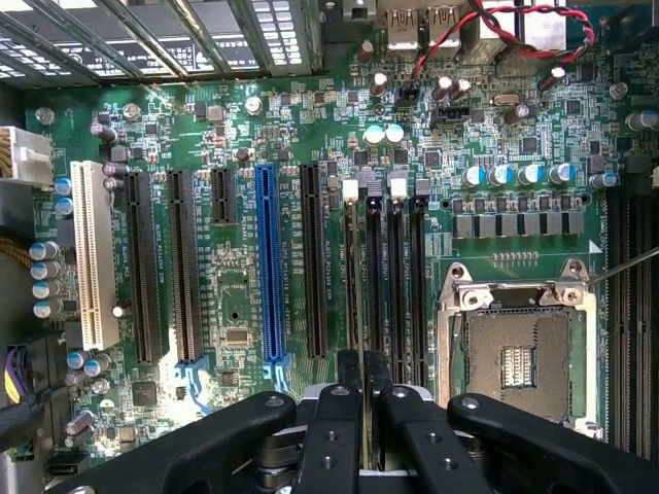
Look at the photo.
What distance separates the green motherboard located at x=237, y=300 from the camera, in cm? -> Approx. 19.7 centimeters
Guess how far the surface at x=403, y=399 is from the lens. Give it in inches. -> Approx. 4.3 inches
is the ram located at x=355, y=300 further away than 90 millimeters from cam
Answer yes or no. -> Yes
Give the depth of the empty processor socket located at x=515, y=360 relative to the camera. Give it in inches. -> Approx. 7.6 inches
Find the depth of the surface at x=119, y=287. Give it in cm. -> Approx. 19.7 centimeters
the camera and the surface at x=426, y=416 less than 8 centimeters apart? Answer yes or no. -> No
